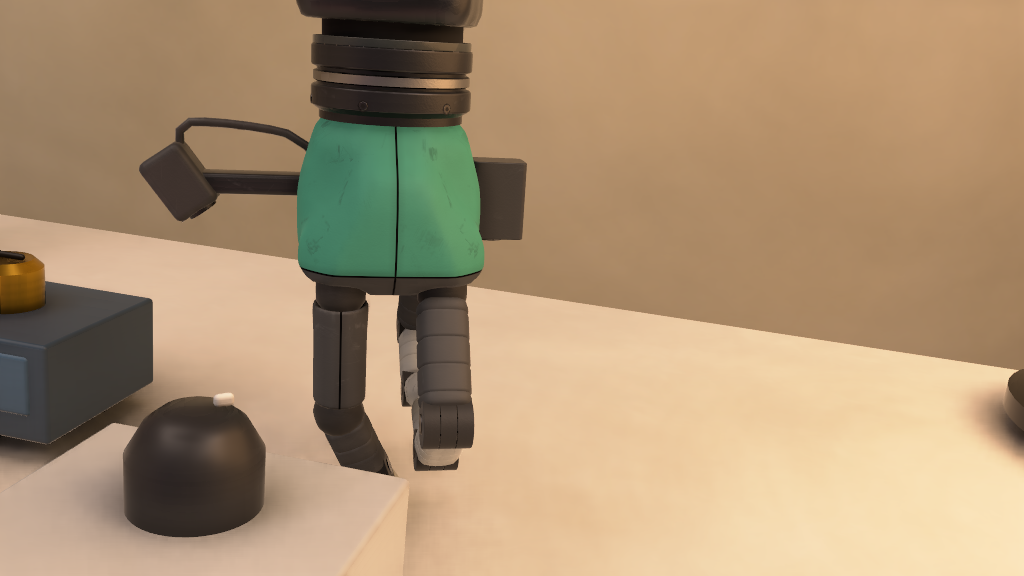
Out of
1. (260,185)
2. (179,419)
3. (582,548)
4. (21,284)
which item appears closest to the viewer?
(179,419)

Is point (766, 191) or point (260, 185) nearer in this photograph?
point (260, 185)

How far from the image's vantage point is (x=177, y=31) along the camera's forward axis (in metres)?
1.301

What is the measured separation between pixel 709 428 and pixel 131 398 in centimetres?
30.6

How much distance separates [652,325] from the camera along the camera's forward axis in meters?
0.693

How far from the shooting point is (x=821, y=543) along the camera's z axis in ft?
1.340

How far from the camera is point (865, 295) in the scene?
1.195m

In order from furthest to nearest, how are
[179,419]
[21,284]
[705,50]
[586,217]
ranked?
1. [586,217]
2. [705,50]
3. [21,284]
4. [179,419]

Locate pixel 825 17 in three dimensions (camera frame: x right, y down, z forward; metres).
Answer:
(0.375, -0.323, 1.125)

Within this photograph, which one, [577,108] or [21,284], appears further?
[577,108]

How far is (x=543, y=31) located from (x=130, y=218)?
670 millimetres

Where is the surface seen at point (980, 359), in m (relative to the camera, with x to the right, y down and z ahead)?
(0.589, 0.090, 1.185)

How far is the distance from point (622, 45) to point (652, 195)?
0.193m

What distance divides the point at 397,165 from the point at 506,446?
193 millimetres

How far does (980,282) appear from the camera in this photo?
3.813 ft

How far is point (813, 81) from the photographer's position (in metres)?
1.145

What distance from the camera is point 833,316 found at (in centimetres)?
121.0

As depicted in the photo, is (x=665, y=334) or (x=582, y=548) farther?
(x=665, y=334)

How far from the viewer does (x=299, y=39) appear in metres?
1.267

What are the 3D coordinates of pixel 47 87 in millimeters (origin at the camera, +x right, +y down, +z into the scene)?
(-672, -290, 1363)

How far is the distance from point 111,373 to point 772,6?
0.937m

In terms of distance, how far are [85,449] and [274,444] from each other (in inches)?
5.69

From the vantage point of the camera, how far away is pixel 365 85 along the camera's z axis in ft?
1.077
